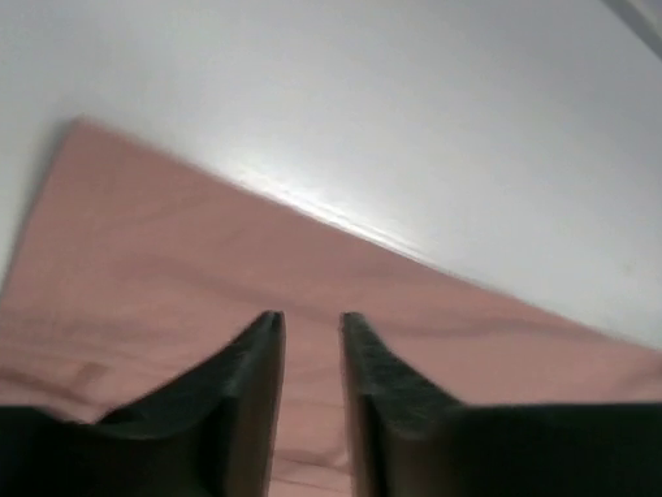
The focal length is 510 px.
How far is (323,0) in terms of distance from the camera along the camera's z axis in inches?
12.38

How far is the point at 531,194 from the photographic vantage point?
39.9 cm

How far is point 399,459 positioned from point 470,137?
33.3 cm

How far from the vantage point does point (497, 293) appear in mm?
383

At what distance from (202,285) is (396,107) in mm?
172

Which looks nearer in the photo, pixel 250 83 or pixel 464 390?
pixel 250 83

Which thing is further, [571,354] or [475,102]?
[571,354]

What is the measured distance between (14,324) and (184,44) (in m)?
0.168

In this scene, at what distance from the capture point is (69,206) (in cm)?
25.2

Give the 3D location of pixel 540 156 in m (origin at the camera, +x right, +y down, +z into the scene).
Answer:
(0.165, -0.072, 0.403)

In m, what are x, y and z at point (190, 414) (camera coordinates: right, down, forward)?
(-0.022, 0.026, 0.079)

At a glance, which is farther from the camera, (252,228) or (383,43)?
(383,43)

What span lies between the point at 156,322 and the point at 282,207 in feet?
0.315

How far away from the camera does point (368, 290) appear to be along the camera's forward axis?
331 millimetres

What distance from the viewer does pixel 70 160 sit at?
0.829 feet

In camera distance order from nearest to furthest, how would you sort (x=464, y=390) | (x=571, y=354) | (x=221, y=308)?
(x=221, y=308) → (x=464, y=390) → (x=571, y=354)

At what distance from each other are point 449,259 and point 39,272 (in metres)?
0.255

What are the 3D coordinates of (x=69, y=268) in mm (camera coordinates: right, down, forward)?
(-130, 10, 251)

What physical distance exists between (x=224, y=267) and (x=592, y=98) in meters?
0.343

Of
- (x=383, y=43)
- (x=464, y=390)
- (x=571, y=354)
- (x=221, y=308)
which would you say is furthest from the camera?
(x=571, y=354)

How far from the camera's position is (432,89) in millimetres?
353

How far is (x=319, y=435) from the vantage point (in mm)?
318

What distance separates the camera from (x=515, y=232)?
0.392 metres
